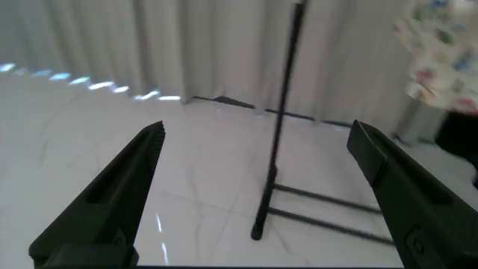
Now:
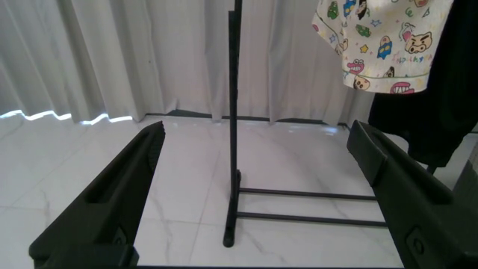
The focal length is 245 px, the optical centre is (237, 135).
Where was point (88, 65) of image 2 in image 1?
[147, 43]
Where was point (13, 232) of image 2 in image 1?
[70, 186]
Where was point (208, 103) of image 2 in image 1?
[253, 94]
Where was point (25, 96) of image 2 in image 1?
[91, 64]
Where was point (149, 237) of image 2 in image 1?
[182, 215]
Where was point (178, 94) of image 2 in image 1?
[227, 81]
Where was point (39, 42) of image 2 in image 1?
[109, 18]
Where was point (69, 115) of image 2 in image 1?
[126, 88]
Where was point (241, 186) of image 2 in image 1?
[276, 182]
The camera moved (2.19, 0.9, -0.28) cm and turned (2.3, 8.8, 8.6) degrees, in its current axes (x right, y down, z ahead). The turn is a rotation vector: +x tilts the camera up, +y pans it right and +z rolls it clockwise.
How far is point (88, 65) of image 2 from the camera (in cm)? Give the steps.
Match in image 1: (147, 43)
Lens distortion: small
Corrected for the turn = (147, 43) rotated by (-2.3, -8.8, -8.6) degrees = (90, 66)
Shift in x = 90 - 88 = 2 px, too small to triangulate
Estimated depth ≈ 146.7 cm
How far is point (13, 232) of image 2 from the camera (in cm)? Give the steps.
Match in image 1: (70, 186)
Lens distortion: small
Corrected for the turn = (70, 186) rotated by (-2.3, -8.8, -8.6) degrees = (18, 235)
Shift in x = 18 - 13 = 5 px, too small to triangulate
Estimated depth ≈ 88.2 cm
